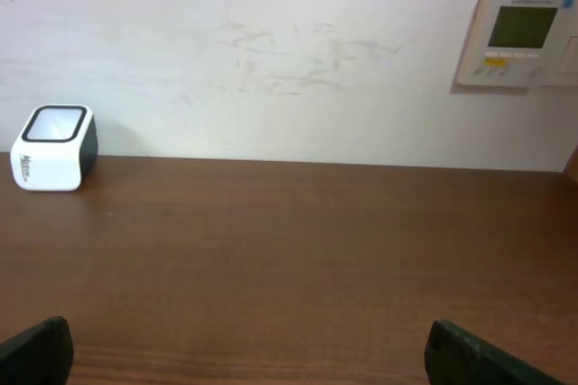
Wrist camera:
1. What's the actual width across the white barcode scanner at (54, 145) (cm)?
about 11.9 cm
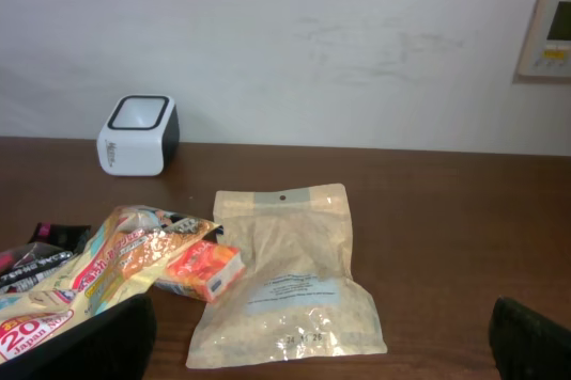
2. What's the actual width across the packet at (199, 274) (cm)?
about 5.5 cm
